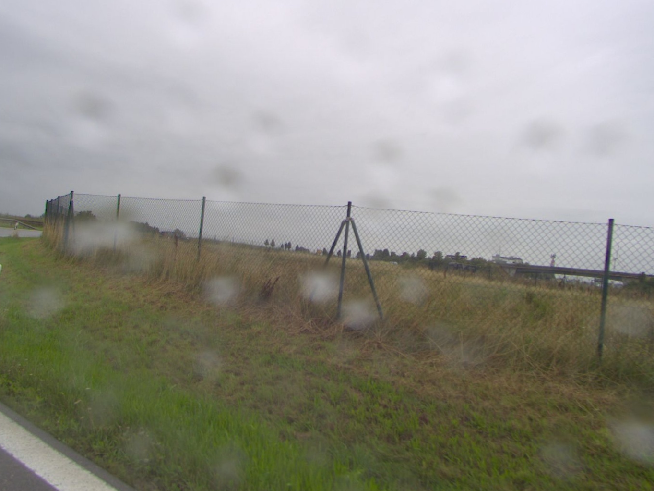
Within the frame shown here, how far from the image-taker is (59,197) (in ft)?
50.2

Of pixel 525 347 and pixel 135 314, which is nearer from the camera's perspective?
pixel 525 347

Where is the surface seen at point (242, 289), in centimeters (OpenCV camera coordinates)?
(-147, 74, 804)

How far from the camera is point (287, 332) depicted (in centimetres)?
682

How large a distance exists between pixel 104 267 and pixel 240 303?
4.97 m

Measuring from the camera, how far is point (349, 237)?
674 centimetres

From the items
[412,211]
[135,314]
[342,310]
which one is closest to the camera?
[412,211]

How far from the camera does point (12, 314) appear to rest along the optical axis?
781 cm

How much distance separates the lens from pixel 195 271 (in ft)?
29.0

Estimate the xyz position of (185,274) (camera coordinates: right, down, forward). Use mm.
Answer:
(-2750, 534, 9054)

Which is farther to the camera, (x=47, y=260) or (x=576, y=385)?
(x=47, y=260)

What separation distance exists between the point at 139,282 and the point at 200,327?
304 centimetres

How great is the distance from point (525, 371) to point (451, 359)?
840 mm

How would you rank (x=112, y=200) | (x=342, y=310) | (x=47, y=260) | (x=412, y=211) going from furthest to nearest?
(x=47, y=260), (x=112, y=200), (x=342, y=310), (x=412, y=211)

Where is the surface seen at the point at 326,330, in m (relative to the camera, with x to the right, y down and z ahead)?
(-0.02, 1.17, 6.73)

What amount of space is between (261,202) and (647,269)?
209 inches

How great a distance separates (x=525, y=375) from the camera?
18.2 feet

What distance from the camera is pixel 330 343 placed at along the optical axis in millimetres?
6400

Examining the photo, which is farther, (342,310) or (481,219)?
(342,310)

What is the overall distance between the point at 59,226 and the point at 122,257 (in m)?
5.56

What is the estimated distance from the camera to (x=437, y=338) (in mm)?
6140

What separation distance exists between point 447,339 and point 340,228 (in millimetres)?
2050

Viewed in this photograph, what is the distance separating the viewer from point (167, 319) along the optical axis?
299 inches
